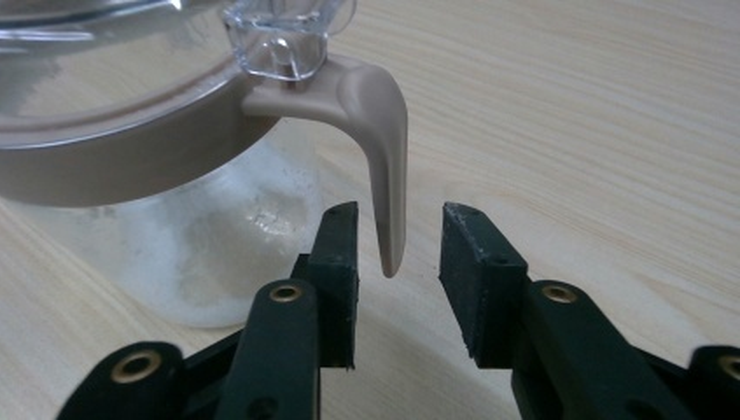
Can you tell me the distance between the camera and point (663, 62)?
0.23 meters

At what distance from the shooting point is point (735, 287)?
14.4cm

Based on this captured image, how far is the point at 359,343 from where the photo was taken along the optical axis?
133 millimetres

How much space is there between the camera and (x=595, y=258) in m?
0.15

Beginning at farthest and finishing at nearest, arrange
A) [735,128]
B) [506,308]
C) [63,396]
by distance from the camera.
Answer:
1. [735,128]
2. [63,396]
3. [506,308]

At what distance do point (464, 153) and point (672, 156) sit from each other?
101 mm

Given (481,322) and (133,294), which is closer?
(481,322)

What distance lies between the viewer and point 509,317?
0.07 meters

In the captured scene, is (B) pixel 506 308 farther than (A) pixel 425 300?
No

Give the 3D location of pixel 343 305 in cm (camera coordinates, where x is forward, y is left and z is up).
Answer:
(7.1, 0.5, -1.8)

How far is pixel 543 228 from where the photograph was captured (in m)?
0.16

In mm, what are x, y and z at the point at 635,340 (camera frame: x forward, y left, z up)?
(133, -93, -46)

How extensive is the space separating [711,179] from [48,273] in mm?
289

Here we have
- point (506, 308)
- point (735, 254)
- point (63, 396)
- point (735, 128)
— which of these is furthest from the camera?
point (735, 128)

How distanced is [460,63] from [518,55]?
0.125 feet

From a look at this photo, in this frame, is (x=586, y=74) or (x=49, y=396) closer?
(x=49, y=396)

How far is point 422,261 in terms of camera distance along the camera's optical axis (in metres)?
0.15

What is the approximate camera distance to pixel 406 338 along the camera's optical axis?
5.26 inches

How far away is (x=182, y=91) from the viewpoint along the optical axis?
6.3 centimetres

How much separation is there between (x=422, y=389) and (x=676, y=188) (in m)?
0.15

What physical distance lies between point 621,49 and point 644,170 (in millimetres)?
104

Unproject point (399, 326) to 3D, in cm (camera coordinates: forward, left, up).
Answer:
(13.6, -1.1, -4.2)

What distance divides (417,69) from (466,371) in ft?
0.56
